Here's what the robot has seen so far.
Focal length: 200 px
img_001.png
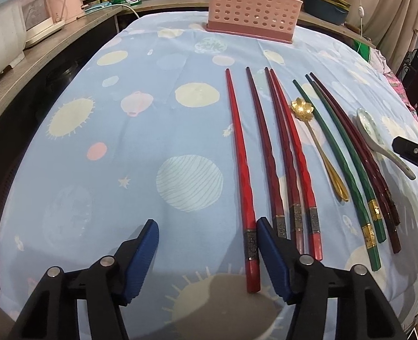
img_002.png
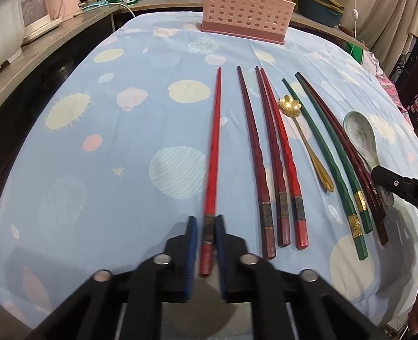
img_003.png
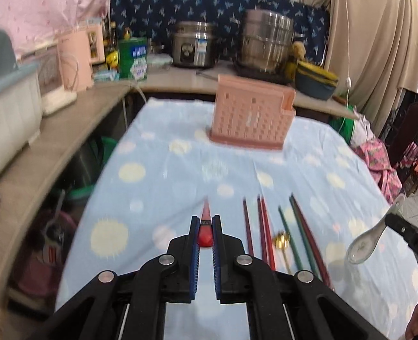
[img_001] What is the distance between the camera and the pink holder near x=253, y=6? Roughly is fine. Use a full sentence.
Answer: The camera's distance to the pink holder near x=253, y=6 comes out to 268 mm.
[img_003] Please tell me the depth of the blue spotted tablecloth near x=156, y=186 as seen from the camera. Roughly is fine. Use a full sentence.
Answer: The camera is separated from the blue spotted tablecloth near x=156, y=186 by 331 mm.
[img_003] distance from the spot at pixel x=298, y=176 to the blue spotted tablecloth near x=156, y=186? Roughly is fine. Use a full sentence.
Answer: The distance of the spot at pixel x=298, y=176 from the blue spotted tablecloth near x=156, y=186 is about 287 mm.
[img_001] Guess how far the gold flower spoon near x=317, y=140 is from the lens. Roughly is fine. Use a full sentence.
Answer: The gold flower spoon near x=317, y=140 appears at a camera distance of 170 mm.
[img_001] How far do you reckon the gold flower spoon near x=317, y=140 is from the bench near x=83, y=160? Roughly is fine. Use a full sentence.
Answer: A straight line from the gold flower spoon near x=317, y=140 to the bench near x=83, y=160 would be 216 mm long.
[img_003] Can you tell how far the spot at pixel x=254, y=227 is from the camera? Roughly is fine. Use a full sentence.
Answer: Measured from the camera, the spot at pixel x=254, y=227 is 293 mm away.
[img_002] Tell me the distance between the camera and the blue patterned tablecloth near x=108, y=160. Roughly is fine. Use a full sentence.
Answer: The z-distance from the camera to the blue patterned tablecloth near x=108, y=160 is 147 mm.
